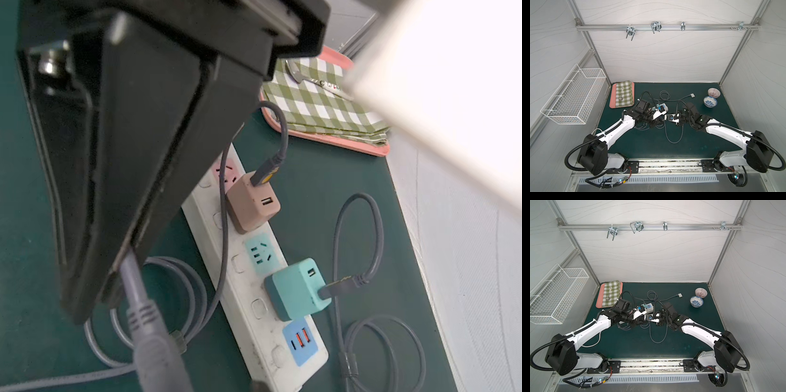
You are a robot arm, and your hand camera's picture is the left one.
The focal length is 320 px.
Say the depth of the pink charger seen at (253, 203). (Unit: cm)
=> 28.3 centimetres
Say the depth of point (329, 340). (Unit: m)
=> 0.384 metres
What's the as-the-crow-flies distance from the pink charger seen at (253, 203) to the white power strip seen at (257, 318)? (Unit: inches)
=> 3.9 inches
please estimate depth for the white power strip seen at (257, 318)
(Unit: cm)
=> 28.7 centimetres
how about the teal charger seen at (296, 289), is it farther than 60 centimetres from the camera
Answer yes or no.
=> No
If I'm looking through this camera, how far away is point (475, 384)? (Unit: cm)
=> 51.9 centimetres
